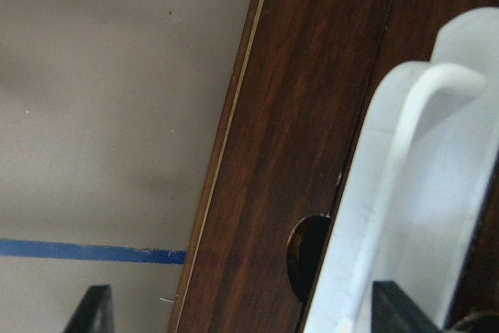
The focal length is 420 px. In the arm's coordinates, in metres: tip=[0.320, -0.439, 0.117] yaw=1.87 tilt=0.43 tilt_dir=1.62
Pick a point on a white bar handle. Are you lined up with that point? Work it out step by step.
White bar handle: at (416, 190)
Where the gripper would land: (149, 195)
Gap right in the image ~ 0.038 m
Gap up in the image ~ 0.047 m
Image right, in the arm's axes = (cos(yaw), sin(yaw)) = (cos(1.87), sin(1.87)) = (-0.295, 0.956)
Image up, in the arm's axes = (-sin(yaw), cos(yaw)) = (-0.956, -0.295)
Move = gap right * image right + gap up * image up = 0.038 * (-0.295, 0.956) + 0.047 * (-0.956, -0.295) = (-0.056, 0.022) m
New position = tip + move = (0.320, -0.439) + (-0.056, 0.022) = (0.264, -0.417) m
Length of the move = sqrt((-0.056)**2 + 0.022**2) = 0.060 m
Lined up (within 0.02 m)? 0.060 >= 0.02, so no
